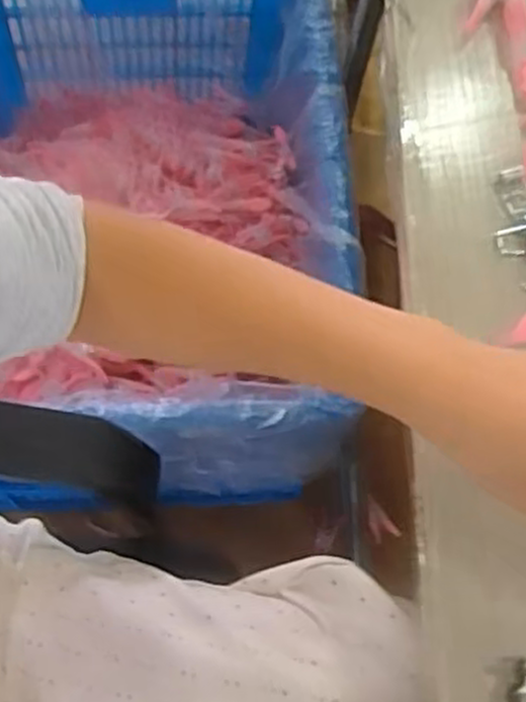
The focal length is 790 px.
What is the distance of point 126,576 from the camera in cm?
48.8

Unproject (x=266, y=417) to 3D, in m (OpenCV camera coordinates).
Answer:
(0.003, 0.064, 0.751)

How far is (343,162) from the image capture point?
880mm

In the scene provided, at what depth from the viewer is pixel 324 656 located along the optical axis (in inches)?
15.65

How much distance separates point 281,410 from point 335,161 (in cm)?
29.3

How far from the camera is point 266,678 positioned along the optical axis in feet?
1.299

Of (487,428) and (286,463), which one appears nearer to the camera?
(487,428)

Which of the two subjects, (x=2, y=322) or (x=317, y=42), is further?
(x=317, y=42)

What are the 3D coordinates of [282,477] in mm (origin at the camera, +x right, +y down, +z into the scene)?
(20, 136, 838)

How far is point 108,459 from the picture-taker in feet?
1.657

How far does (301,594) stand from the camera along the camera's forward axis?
46.0cm

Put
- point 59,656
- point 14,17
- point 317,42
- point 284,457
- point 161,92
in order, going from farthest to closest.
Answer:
point 161,92 → point 14,17 → point 317,42 → point 284,457 → point 59,656

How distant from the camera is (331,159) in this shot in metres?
0.882

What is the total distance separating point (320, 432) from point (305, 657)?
0.410 m

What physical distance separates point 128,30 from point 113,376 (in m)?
0.597

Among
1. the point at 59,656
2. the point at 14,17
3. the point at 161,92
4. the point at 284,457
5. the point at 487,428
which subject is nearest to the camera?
the point at 487,428

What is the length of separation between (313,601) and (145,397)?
0.366m

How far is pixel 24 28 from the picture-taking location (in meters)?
1.152

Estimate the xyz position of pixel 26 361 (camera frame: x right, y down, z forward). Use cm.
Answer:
(-25.2, 1.2, 83.1)

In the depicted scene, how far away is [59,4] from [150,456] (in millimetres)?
850

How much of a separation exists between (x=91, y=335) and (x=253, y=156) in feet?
2.529

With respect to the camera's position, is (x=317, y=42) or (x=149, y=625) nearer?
(x=149, y=625)

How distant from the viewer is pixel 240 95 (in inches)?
50.51
